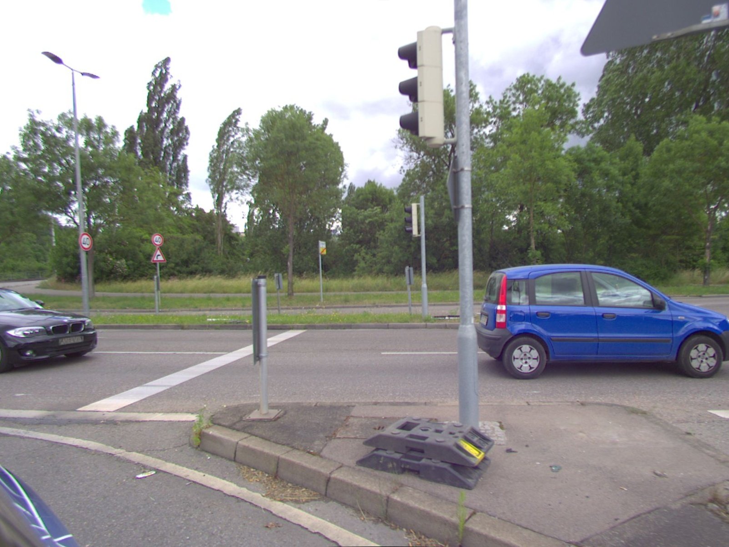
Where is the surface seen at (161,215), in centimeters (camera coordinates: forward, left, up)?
(2716, 1179, 329)

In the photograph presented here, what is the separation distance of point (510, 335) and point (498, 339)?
27 centimetres

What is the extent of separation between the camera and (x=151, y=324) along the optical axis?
14.1 meters

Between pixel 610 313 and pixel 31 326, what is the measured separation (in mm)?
9198

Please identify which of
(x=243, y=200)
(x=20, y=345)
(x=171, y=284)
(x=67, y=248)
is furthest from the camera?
(x=67, y=248)

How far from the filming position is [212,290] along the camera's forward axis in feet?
103

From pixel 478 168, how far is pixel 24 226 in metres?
34.4

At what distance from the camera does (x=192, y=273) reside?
41256 millimetres

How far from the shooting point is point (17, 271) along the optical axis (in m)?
76.2

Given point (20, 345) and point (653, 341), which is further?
point (20, 345)

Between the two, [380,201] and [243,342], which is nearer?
[243,342]

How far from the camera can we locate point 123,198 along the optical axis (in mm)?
26779

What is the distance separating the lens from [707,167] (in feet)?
75.6

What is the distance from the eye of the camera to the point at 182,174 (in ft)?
212

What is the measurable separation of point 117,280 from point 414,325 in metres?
34.8

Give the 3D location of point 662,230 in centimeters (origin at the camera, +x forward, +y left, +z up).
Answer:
(3249, -2197, 310)

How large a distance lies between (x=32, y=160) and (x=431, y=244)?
24103mm

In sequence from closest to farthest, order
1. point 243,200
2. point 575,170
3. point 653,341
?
point 653,341, point 575,170, point 243,200

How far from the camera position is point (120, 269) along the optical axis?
38668 mm

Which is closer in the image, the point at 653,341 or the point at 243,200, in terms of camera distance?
the point at 653,341

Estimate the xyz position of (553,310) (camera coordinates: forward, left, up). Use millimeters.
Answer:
(5910, -2509, -470)

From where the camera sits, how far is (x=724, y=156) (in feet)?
73.0

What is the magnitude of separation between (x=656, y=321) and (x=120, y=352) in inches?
384
